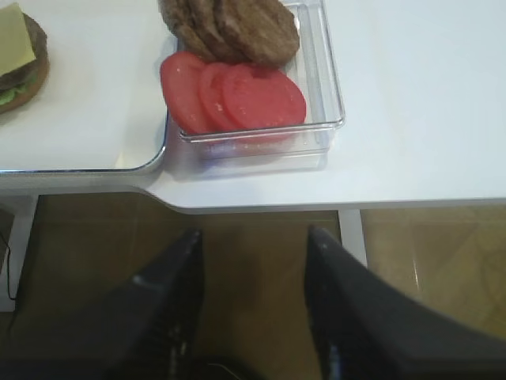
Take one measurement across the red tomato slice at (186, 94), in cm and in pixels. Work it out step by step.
Physical size ~ 7.0 cm
Edges: (180, 52), (192, 133)
Size in pixels = sqrt((192 - 180)**2 + (133 - 52)**2) = 82 px
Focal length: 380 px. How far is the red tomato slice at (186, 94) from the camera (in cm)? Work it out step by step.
Depth = focal length * physical size / size in pixels = 380 * 7.0 / 82 = 32.4 cm
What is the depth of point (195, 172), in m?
0.347
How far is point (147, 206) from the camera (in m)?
1.223
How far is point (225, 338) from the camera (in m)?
1.037
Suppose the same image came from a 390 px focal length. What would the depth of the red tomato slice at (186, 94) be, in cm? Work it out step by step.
Depth = focal length * physical size / size in pixels = 390 * 7.0 / 82 = 33.3 cm
